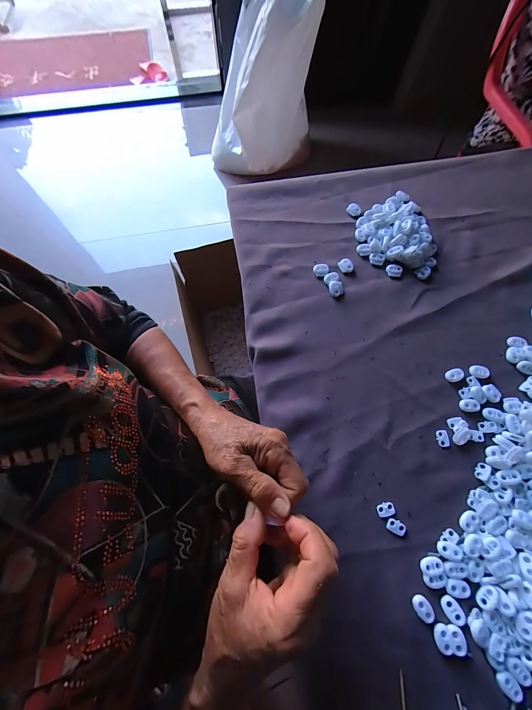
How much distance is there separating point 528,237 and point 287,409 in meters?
0.444

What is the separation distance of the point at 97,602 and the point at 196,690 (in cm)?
9.7

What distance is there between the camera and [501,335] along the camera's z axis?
353 millimetres

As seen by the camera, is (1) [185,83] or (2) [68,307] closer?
(2) [68,307]

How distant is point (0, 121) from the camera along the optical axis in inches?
55.20

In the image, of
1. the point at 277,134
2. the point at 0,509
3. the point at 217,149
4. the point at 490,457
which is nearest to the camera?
the point at 0,509

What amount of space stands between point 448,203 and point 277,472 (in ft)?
1.563

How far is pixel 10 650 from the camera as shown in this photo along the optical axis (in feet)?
0.415

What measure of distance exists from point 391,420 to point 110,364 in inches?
11.98

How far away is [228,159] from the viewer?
114.8cm

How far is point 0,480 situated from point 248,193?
0.452 m

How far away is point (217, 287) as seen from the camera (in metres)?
0.827

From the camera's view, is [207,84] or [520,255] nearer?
[520,255]

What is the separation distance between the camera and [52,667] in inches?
5.39

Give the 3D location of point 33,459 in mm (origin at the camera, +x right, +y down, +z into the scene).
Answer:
(-134, 60, 155)

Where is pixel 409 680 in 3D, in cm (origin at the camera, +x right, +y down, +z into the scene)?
(13.0, 29.5, 24.5)

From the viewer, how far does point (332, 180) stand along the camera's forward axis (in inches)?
17.58

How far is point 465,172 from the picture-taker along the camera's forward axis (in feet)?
1.474

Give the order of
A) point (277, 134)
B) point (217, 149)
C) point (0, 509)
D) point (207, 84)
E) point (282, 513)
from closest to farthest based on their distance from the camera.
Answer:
point (0, 509)
point (282, 513)
point (277, 134)
point (217, 149)
point (207, 84)

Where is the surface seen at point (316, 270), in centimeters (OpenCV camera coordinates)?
(7.2, -12.1, 38.5)

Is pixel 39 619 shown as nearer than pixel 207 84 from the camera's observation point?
Yes

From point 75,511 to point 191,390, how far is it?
13.0 cm

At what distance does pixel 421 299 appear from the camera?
37.2 cm
